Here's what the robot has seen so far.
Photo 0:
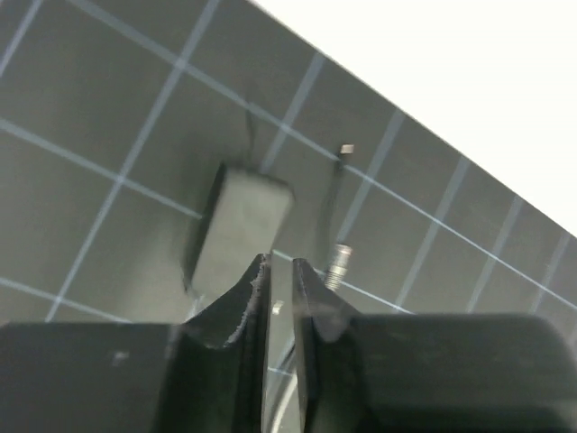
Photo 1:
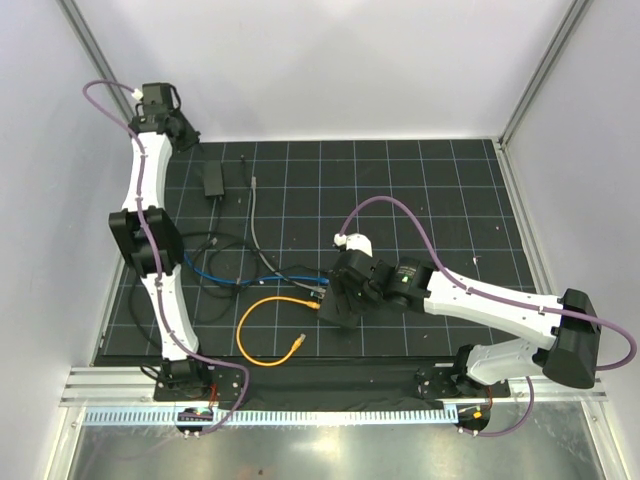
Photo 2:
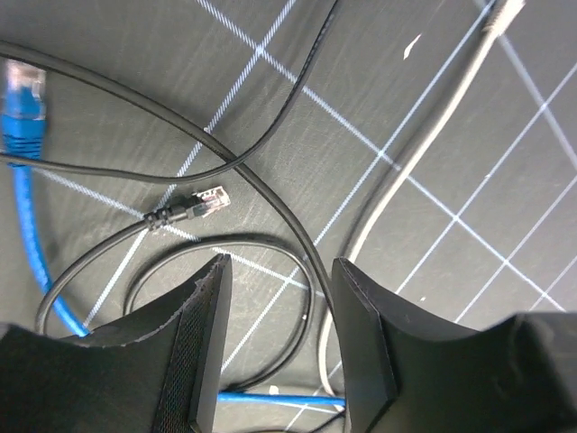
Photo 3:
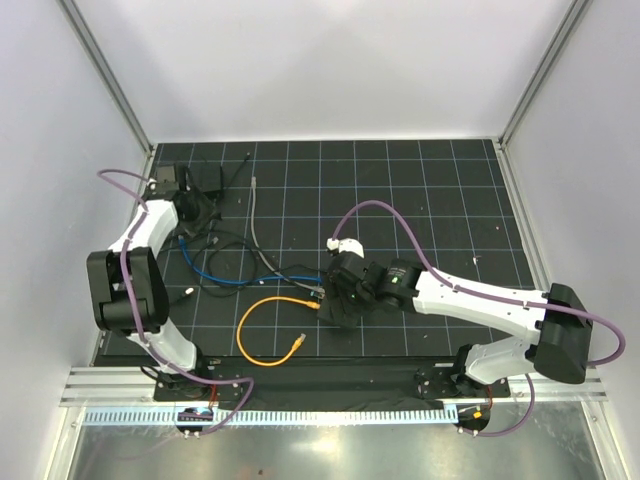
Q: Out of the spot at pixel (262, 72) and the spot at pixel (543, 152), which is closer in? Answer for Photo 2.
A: spot at pixel (262, 72)
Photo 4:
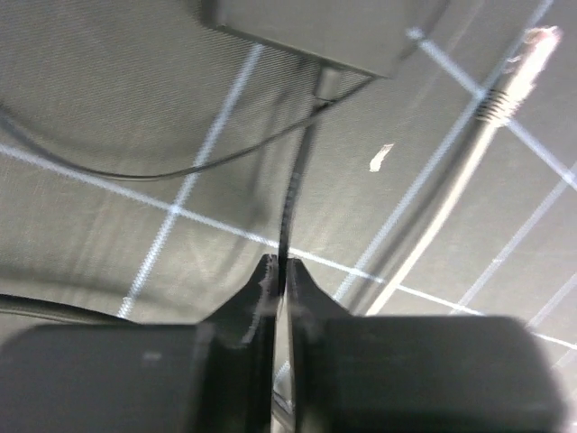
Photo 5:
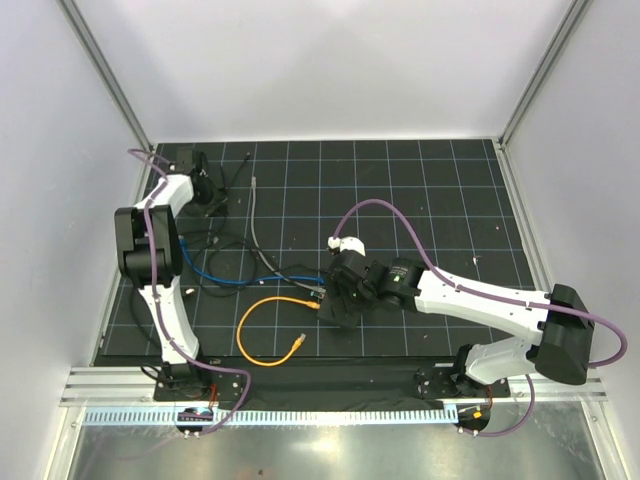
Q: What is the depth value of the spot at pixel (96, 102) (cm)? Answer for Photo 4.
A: 12.1
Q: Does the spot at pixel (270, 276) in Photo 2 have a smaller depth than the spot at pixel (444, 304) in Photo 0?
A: yep
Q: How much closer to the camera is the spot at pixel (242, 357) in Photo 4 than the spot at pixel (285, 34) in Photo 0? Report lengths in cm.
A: 27.8
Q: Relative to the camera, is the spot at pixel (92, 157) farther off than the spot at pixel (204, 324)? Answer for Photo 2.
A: yep
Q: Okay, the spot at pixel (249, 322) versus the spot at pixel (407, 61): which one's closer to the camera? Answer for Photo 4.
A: spot at pixel (249, 322)
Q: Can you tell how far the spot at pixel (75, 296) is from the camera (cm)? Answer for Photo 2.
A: 20.1
